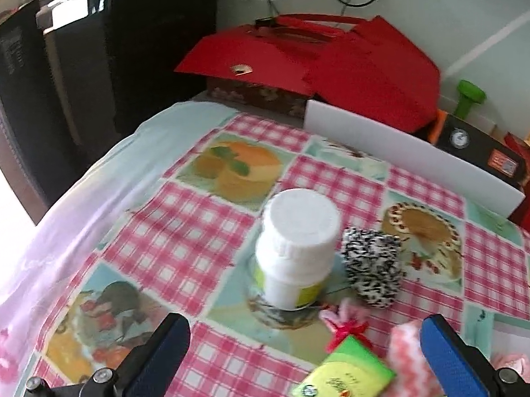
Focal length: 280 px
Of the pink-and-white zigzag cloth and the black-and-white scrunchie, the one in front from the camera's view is the pink-and-white zigzag cloth.
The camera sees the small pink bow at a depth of 0.22 meters.
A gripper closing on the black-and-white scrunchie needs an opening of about 0.05 meters.
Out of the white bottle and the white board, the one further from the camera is the white board.
